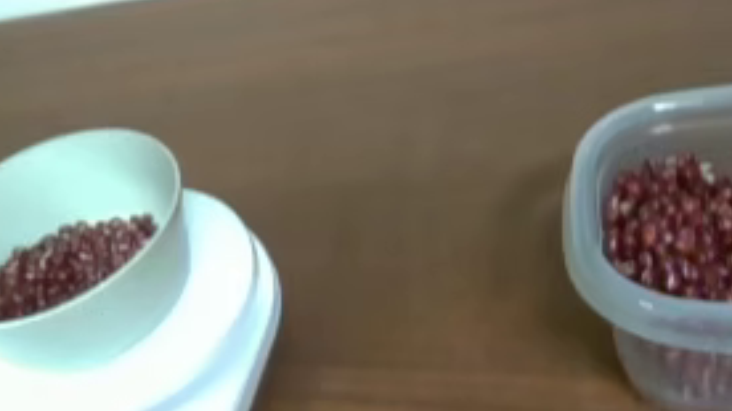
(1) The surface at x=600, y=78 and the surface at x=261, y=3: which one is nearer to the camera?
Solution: the surface at x=600, y=78
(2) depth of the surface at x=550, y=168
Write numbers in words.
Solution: forty-four centimetres
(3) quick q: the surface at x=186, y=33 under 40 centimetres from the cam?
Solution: nope
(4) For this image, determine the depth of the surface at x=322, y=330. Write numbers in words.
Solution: thirty-nine centimetres
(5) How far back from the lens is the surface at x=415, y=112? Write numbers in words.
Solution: fifty centimetres
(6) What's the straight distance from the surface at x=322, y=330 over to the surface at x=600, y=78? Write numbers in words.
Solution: twenty-two centimetres
